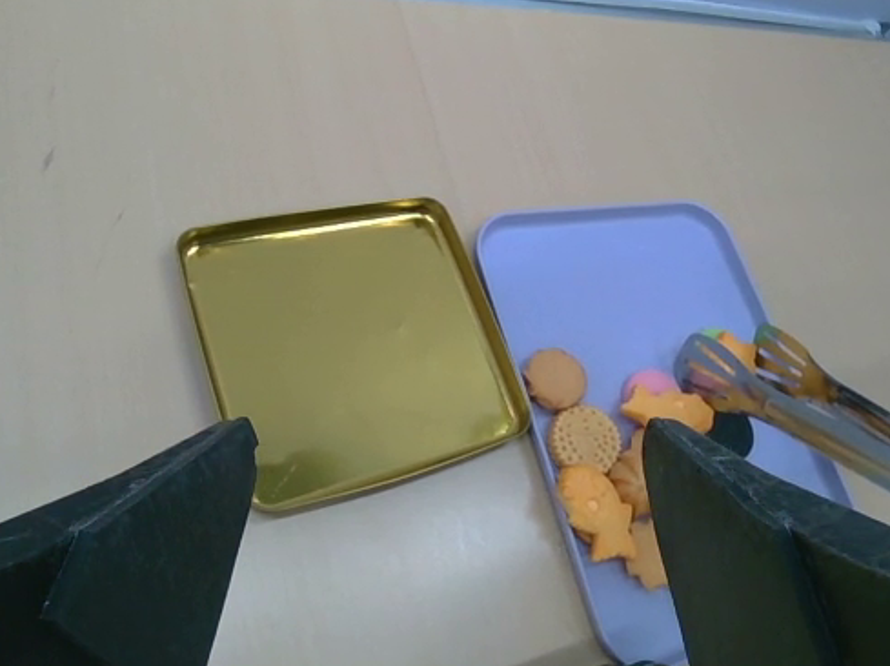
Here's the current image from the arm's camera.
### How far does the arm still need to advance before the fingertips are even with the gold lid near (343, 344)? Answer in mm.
Around 192 mm

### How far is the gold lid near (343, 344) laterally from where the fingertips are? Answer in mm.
Left 73 mm

